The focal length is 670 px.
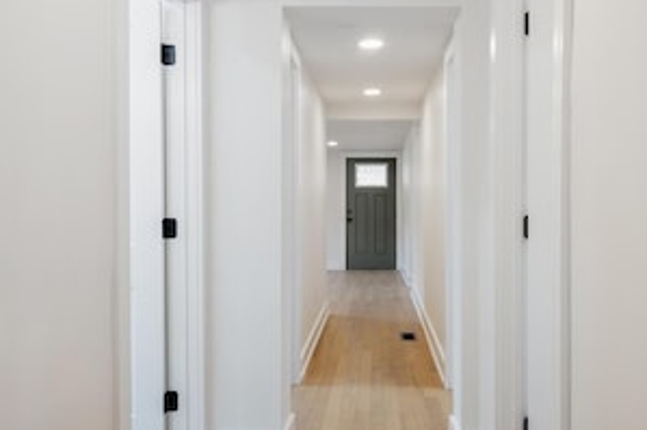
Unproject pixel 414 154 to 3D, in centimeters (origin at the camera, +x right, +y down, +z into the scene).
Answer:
(117, -78, 839)

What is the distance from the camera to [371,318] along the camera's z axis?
677cm

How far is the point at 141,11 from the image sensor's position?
286 cm

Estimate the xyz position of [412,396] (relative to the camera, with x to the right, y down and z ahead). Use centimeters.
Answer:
(56, 111, 411)

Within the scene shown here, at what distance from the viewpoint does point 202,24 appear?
114 inches

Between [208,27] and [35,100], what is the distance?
1.53 metres

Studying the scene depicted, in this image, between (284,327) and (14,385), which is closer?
(14,385)

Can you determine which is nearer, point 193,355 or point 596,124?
point 596,124

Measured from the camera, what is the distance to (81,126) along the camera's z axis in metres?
1.78

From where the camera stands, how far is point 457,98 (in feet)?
9.83

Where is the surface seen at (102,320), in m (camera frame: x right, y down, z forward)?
(-0.61, 0.29, 1.94)

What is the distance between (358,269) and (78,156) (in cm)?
998

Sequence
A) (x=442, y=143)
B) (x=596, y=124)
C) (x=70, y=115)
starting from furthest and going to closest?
(x=442, y=143)
(x=70, y=115)
(x=596, y=124)

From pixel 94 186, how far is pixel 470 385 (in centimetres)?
189

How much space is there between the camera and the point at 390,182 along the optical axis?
11718 millimetres

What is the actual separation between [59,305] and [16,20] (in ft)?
2.20

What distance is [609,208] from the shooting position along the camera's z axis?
1286 mm

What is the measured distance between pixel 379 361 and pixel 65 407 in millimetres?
3505

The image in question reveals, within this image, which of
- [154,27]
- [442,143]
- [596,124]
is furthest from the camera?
[442,143]

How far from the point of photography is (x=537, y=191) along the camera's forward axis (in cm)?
239

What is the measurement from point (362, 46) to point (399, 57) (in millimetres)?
482

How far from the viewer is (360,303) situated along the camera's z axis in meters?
7.76

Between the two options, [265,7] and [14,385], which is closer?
[14,385]
